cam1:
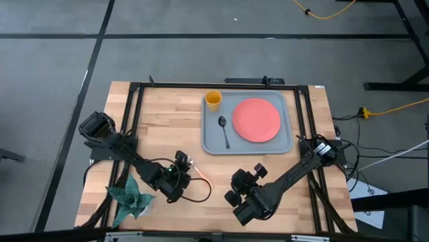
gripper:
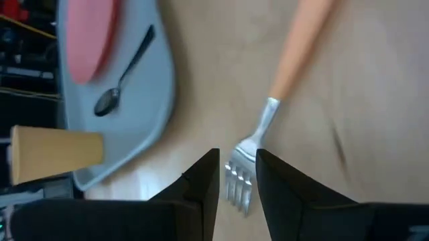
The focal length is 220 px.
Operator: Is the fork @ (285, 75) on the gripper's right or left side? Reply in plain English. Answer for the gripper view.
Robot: To center on the fork @ (285, 75), the arm must translate right.
